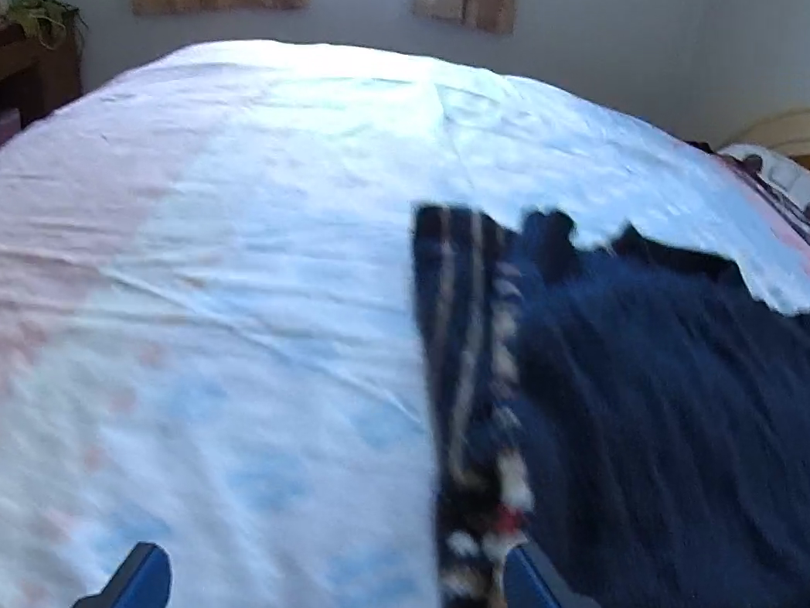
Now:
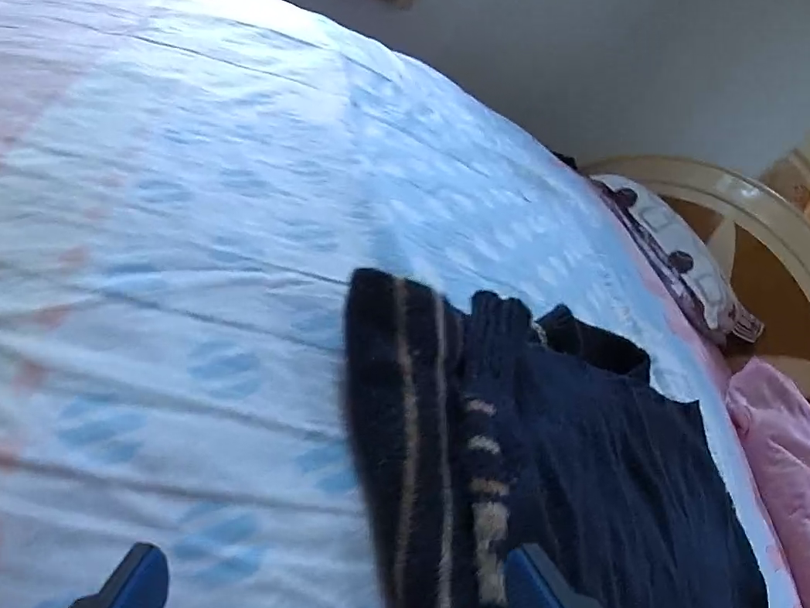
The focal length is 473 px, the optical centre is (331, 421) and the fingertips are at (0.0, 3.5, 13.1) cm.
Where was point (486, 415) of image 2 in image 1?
[510, 274]
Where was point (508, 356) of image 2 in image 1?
[546, 247]
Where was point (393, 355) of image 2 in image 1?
[439, 249]
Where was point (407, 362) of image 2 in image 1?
[449, 252]
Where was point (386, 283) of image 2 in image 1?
[436, 212]
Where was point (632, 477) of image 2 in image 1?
[714, 353]
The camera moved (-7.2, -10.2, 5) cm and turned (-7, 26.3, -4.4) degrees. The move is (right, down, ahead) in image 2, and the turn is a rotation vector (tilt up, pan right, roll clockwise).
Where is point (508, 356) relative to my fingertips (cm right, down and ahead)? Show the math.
In image 1: (546, 247)
Lens distortion: too large to triangulate
Depth ≈ 23.0 cm
Right of the camera ≈ 9.1 cm
Down from the camera ≈ -3.3 cm
Offset = (right, down, depth) − fingertips = (9.1, -3.3, 23.0) − (0.0, 3.5, 13.1) = (9.1, -6.8, 9.9) cm
Would the fingertips close on that exact spot? no
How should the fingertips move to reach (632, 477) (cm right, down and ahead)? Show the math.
In image 1: (714, 353)
Lens distortion: too large to triangulate
Depth ≈ 26.9 cm
Right of the camera ≈ 20.2 cm
Down from the camera ≈ 3.8 cm
Offset = (right, down, depth) − fingertips = (20.2, 3.8, 26.9) − (0.0, 3.5, 13.1) = (20.2, 0.3, 13.8) cm
Would the fingertips close on that exact spot? no
